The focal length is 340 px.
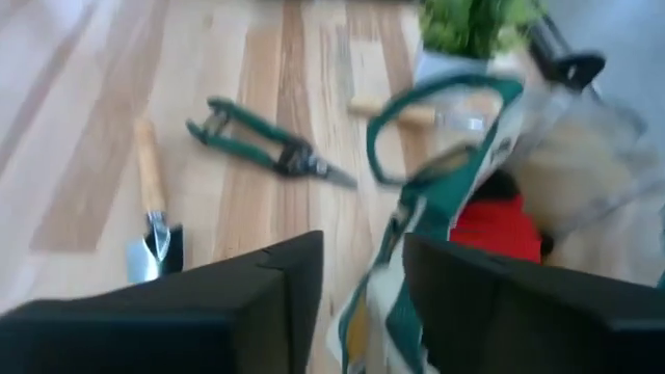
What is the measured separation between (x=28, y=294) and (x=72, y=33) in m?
0.296

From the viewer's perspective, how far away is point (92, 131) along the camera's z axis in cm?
31.3

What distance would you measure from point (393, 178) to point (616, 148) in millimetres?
173

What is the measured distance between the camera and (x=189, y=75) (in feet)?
1.206

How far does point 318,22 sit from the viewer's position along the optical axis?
455 millimetres

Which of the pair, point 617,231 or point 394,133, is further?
point 394,133

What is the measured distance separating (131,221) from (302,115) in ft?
0.622

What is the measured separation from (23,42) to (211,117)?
225 mm

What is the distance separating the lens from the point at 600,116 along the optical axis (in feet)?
0.691

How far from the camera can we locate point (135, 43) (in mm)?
383

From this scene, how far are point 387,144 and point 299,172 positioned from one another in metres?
0.102

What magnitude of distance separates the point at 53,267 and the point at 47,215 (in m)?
0.046

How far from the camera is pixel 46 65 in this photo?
13.62 inches

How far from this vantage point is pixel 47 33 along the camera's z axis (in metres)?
0.370

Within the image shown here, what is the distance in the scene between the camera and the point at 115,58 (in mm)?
366

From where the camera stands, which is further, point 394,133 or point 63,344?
point 394,133

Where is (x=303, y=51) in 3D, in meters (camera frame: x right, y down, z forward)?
(-0.036, -0.170, 0.417)

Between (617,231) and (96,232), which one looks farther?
(96,232)

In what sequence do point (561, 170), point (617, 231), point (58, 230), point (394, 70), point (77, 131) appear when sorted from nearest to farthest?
point (617, 231)
point (561, 170)
point (58, 230)
point (77, 131)
point (394, 70)

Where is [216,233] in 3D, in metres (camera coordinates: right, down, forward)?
(-0.096, 0.036, 0.279)

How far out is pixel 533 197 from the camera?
23.7cm

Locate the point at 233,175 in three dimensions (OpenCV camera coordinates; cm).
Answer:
(-9.1, -1.3, 31.0)

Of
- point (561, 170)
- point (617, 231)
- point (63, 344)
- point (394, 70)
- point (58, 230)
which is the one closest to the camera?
point (63, 344)
